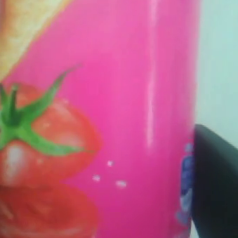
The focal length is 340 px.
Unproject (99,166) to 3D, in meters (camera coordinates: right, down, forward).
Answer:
(-0.005, 0.012, 0.089)

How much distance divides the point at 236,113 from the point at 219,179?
118 millimetres

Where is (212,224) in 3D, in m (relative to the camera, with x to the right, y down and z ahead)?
(0.027, 0.031, 0.109)

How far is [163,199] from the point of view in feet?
0.321

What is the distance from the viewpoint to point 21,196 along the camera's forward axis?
91 millimetres

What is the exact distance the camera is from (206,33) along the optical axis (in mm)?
195

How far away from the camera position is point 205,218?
0.113 meters

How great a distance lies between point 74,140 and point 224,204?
4.6 cm

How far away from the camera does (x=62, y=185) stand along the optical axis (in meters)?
0.088

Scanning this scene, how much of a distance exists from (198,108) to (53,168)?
135mm

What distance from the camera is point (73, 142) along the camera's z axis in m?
0.088

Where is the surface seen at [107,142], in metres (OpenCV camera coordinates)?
(-0.003, 0.006, 0.089)

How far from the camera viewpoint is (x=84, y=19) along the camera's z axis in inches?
3.38

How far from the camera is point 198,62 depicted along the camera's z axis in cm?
19.8

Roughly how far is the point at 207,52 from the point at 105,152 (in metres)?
0.130

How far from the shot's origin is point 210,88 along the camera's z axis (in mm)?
205
